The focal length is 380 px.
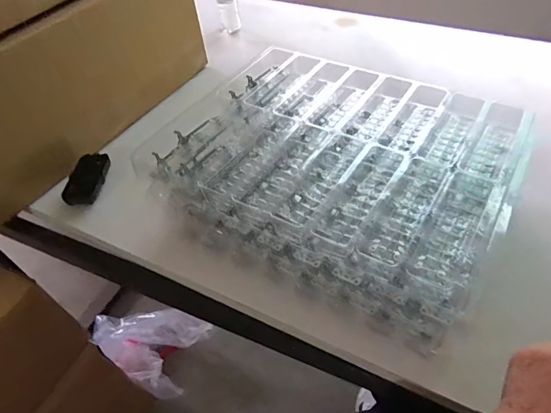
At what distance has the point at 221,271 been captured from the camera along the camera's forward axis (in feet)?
1.718

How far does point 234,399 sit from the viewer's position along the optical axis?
3.715 feet

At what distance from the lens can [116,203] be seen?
62.8 cm

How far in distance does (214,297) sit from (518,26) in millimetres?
1689

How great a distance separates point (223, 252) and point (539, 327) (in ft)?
1.403

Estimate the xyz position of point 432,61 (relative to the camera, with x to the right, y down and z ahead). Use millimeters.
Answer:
(371, -339, 920)

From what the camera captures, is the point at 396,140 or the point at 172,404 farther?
the point at 172,404

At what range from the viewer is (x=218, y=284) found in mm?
519

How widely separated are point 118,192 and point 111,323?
754 millimetres

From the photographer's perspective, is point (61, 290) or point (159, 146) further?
point (61, 290)

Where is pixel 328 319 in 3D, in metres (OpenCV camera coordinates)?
(0.066, 0.141, 0.463)

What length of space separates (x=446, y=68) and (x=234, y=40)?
1.733 ft

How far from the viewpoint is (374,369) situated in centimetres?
43.0

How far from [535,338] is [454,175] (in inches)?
9.29

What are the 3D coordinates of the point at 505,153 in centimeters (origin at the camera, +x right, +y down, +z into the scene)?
(30.1, -6.8, 49.6)

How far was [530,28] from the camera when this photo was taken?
1.527 meters

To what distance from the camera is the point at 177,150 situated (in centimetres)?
54.5

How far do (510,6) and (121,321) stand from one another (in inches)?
72.47

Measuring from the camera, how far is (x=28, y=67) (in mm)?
681

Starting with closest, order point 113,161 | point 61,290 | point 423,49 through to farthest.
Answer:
point 113,161
point 423,49
point 61,290

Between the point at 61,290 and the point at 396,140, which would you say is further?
the point at 61,290

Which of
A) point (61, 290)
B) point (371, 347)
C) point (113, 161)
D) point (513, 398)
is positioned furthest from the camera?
point (61, 290)

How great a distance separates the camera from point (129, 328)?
112.4cm
